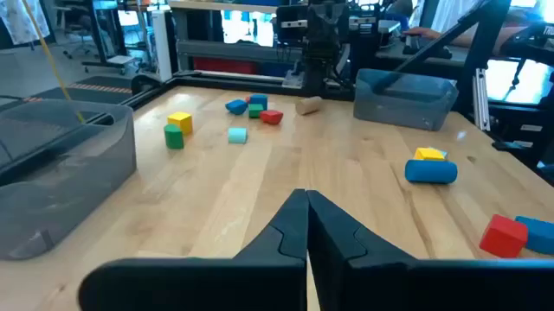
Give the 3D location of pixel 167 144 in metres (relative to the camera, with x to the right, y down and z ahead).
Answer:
(-0.172, -0.021, 0.431)

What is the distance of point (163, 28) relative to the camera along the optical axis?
2637mm

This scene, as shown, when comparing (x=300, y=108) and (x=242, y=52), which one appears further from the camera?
(x=242, y=52)

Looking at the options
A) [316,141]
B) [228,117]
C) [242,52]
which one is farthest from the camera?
[242,52]

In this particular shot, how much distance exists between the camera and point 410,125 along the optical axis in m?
0.582

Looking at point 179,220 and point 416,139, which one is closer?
point 179,220

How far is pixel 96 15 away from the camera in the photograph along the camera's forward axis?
3313 mm

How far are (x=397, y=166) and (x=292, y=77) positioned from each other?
49.3cm

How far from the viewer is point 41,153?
0.377m

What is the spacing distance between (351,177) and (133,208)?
271mm

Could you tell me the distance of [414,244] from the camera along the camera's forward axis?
11.18 inches

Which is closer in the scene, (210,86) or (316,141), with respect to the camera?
(316,141)

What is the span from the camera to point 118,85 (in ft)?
10.143

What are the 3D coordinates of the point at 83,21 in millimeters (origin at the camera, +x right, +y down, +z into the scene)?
(-2433, -1709, 3447)

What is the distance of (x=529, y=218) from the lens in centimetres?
29.9

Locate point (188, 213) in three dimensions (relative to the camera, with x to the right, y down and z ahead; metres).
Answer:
(-0.099, 0.060, 0.304)

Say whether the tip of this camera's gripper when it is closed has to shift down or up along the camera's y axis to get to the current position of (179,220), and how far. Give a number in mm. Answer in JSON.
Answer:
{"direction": "down", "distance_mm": 47}

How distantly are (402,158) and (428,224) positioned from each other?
0.486ft

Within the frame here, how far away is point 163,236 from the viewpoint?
0.275m

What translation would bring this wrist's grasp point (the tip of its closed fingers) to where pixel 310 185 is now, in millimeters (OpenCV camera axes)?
(30, 16, 254)

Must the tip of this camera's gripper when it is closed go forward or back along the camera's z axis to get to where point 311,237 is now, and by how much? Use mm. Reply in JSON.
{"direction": "back", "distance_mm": 22}

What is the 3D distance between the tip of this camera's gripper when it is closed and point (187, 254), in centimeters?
18.9

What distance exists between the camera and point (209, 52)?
293.2cm

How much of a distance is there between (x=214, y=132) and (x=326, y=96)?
352mm

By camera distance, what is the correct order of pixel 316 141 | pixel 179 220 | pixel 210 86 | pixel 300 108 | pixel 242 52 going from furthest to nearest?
pixel 242 52, pixel 210 86, pixel 300 108, pixel 316 141, pixel 179 220

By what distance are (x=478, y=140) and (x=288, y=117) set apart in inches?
14.10

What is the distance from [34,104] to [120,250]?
0.835 feet
